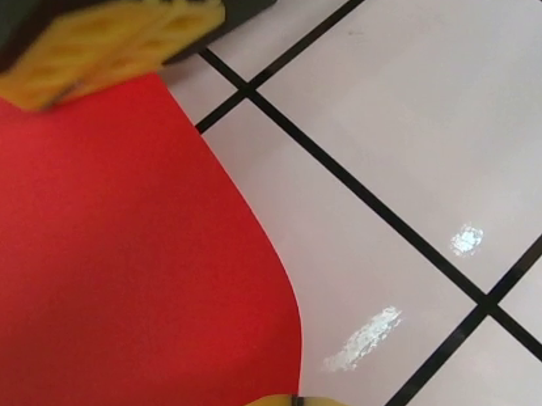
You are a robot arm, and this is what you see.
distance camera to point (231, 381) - 14 cm
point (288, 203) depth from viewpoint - 16 cm
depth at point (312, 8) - 19 cm
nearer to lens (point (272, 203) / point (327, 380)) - Point (327, 380)
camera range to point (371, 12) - 18 cm
